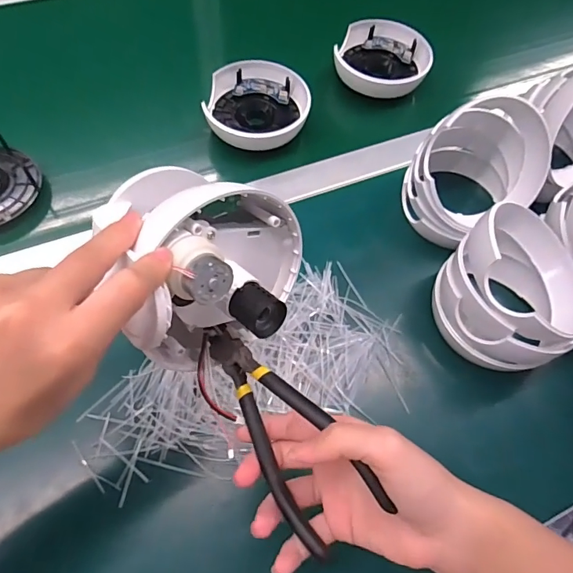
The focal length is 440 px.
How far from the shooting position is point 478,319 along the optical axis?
0.347m

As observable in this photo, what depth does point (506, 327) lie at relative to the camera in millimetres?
332

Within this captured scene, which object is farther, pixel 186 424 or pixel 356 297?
pixel 356 297

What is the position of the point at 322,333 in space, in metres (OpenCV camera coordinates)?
(0.032, 0.041, 0.392)

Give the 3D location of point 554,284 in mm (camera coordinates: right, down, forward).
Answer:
(231, -2, 380)

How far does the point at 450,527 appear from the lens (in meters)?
0.219

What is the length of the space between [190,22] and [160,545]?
81.1 centimetres

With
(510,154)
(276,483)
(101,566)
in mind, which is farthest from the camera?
(510,154)

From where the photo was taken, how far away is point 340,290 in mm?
413

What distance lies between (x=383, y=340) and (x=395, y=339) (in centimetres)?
1.2

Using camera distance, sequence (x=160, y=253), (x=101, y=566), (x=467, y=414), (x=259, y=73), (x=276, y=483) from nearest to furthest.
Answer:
1. (x=160, y=253)
2. (x=276, y=483)
3. (x=101, y=566)
4. (x=467, y=414)
5. (x=259, y=73)

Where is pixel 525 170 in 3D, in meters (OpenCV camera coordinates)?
(0.232, -0.112, 0.427)

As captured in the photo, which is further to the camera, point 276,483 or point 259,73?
point 259,73

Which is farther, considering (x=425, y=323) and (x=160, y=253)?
(x=425, y=323)

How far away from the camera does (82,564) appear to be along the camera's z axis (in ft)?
1.018

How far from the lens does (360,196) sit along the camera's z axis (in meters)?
0.471

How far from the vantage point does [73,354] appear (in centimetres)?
17.0

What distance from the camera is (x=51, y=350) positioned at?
0.540 ft

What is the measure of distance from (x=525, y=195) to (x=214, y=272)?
0.348 metres

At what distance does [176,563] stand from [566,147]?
1.901 feet

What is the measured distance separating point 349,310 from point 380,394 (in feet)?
0.258

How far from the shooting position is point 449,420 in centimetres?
37.5

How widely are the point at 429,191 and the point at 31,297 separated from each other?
1.120 ft
